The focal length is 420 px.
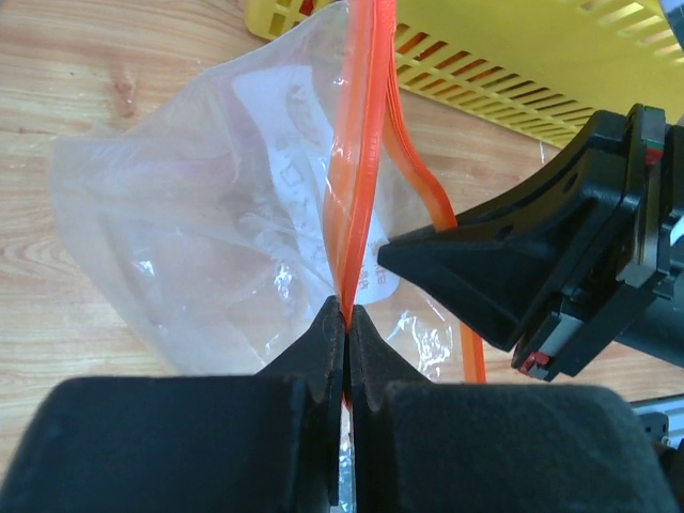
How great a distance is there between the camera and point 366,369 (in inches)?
3.41

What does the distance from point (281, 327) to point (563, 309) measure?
0.782ft

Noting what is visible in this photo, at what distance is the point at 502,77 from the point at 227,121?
211 mm

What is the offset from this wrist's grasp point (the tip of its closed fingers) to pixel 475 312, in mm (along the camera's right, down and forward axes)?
(61, 7, 51)

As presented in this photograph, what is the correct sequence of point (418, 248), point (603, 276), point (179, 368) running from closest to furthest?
point (603, 276), point (418, 248), point (179, 368)

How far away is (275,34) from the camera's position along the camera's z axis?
1.026 feet

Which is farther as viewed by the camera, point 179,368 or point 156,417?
point 179,368

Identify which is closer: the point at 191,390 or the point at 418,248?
the point at 191,390

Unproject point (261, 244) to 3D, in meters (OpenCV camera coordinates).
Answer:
(-0.069, -0.013, 0.330)

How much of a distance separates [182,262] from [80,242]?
0.069 meters

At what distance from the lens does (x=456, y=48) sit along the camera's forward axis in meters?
0.276

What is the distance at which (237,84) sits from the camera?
32.2cm

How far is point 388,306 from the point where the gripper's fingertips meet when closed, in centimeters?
24.1

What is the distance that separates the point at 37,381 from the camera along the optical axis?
285 millimetres

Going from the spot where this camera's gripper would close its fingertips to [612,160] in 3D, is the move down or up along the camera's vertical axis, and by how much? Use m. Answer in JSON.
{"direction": "up", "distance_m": 0.050}

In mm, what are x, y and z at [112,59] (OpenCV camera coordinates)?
(-169, -144, 295)

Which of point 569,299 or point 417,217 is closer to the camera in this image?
point 569,299

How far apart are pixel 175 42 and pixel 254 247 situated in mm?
165

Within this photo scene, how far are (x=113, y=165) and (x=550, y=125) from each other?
37.1cm

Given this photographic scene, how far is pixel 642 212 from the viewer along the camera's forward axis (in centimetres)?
12.5

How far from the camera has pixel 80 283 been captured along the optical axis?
293mm

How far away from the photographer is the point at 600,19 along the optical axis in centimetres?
21.4

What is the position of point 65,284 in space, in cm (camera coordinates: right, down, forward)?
(-19.8, 1.7, 28.9)

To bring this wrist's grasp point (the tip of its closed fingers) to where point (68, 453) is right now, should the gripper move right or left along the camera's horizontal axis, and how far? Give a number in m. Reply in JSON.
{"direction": "left", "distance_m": 0.020}

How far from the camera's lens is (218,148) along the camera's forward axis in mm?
320

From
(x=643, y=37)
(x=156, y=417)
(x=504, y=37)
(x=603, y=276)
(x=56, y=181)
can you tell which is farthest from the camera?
(x=56, y=181)

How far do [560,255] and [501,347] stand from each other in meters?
0.065
